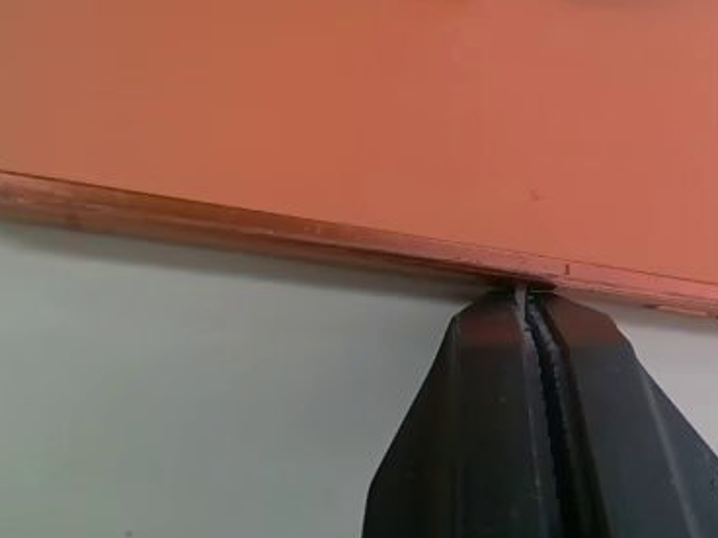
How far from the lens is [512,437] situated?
0.06 metres

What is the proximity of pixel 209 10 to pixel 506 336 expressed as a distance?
0.05m

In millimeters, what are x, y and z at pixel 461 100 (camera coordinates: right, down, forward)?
(13, -21, 95)

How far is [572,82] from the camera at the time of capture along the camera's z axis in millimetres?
102

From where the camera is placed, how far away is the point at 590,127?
0.10 metres

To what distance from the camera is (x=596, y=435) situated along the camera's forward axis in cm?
6.2

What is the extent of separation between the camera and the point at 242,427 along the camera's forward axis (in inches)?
3.54

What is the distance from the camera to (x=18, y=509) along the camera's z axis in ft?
0.27

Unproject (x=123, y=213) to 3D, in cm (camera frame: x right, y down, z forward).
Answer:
(-2.4, -0.6, 8.3)

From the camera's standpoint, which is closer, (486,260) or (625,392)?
(625,392)

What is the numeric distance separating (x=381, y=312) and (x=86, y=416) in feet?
0.11

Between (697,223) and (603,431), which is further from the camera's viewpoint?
(697,223)

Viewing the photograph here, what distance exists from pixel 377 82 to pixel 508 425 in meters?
0.05

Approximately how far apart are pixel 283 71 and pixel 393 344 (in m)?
0.03

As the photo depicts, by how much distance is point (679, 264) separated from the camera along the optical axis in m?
0.10

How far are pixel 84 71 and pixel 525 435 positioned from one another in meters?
0.06

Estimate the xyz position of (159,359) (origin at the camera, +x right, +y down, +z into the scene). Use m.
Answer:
(-0.022, 0.010, 0.088)

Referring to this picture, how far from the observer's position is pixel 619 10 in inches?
4.26

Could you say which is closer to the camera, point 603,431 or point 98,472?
point 603,431

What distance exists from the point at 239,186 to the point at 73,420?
0.03m

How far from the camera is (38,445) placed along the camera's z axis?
0.277 feet
